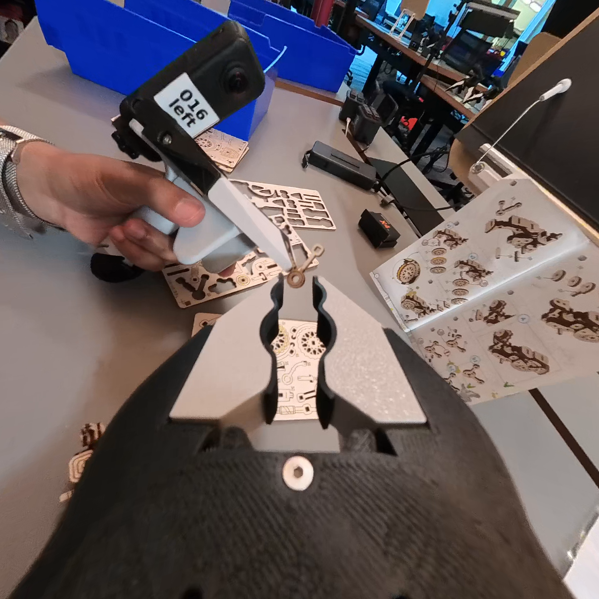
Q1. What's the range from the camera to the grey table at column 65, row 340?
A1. 181mm

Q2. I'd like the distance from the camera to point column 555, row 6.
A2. 1135mm

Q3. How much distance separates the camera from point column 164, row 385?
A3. 72mm

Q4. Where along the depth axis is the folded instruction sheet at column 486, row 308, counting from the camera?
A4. 240mm

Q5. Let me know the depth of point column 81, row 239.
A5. 188mm

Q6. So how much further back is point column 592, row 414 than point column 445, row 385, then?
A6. 245mm

